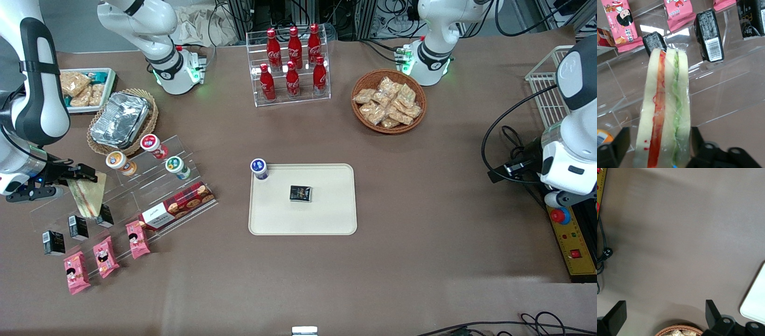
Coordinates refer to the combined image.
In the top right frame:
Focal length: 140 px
Where does the black packet seen at (655, 41) sit, left or right, with respect to the gripper?
left
What vertical offset, in the gripper frame, lies between the black packet seen at (655, 41) and the gripper's approach axis? No need to be exact.
0.11 m up
In the wrist camera image, what side-to-side and up-down translation aligns the tool tip with the sandwich seen at (665, 112)? No need to be exact.
0.01 m to the right / 0.03 m up
